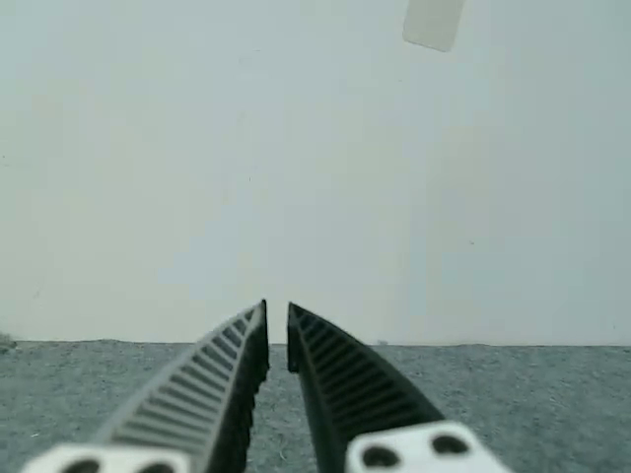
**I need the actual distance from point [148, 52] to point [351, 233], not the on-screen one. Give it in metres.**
About 0.245 metres, straight-line.

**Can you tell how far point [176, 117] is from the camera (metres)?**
Its depth is about 0.401 metres.

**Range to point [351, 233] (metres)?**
Approximately 0.448 metres.

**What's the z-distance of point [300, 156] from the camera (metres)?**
Looks like 0.421 metres.

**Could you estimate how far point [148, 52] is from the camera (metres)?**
Its depth is about 0.384 metres.

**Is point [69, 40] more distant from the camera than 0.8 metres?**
No

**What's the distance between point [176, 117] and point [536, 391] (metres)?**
~0.396 metres

